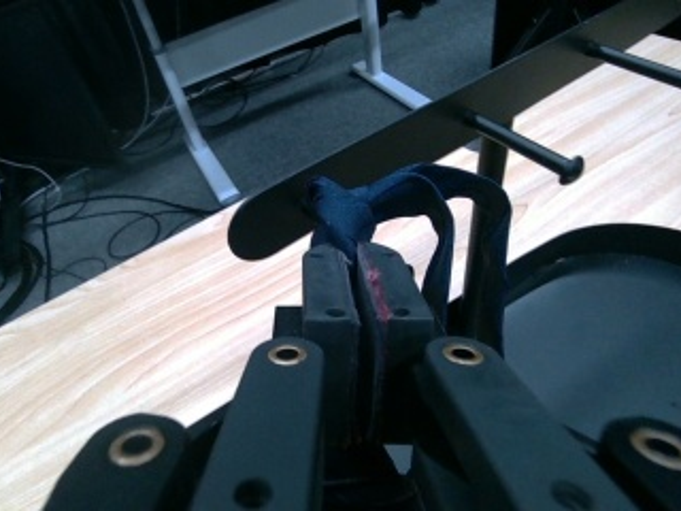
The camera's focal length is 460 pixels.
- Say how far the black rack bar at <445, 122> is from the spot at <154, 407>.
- 0.266 meters
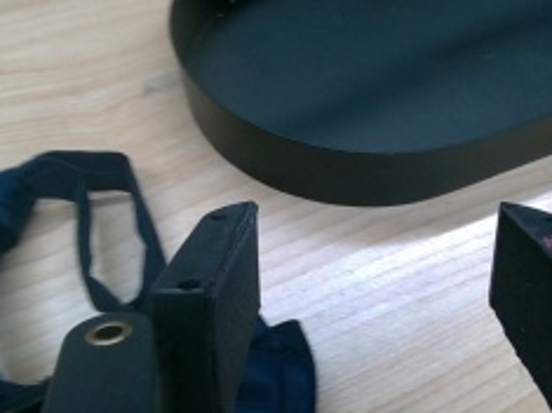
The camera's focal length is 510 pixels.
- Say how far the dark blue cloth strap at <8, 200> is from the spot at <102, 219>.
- 0.029 meters
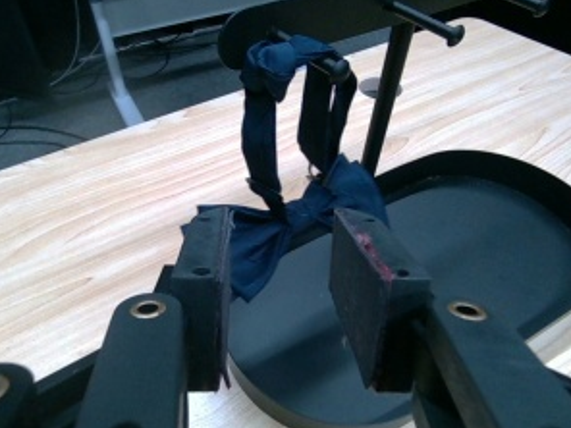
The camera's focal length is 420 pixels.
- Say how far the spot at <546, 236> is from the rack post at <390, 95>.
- 0.193 meters
